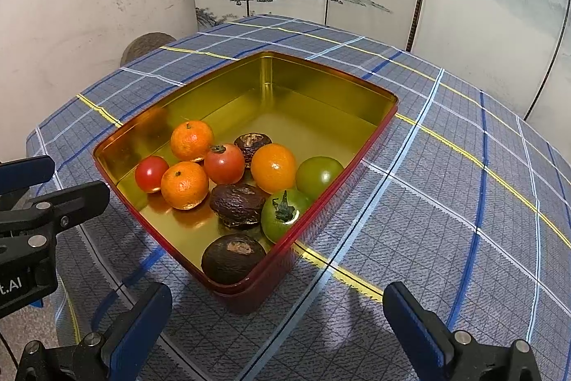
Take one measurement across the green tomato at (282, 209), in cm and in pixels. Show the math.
Actual span ≈ 3.4 cm
Edges: (262, 231), (299, 191)
Apparent span = √((299 - 262)² + (231 - 191)²) = 54 px
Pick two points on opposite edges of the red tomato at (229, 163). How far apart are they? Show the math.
Actual span ≈ 3.1 cm
Edges: (204, 163), (244, 163)
Apparent span = 244 - 204 = 40 px
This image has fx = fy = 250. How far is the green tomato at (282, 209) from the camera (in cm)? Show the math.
Depth = focal length × actual span / apparent span = 250 × 3.4 / 54 = 15.7 cm
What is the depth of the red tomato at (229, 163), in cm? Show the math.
Depth = focal length × actual span / apparent span = 250 × 3.1 / 40 = 19.4 cm
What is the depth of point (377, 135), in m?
0.173
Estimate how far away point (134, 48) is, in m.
1.140
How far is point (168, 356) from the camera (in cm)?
12.7
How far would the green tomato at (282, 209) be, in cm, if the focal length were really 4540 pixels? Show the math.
Depth = focal length × actual span / apparent span = 4540 × 3.4 / 54 = 285.9 cm
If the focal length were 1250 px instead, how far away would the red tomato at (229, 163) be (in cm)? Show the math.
Depth = focal length × actual span / apparent span = 1250 × 3.1 / 40 = 96.9 cm
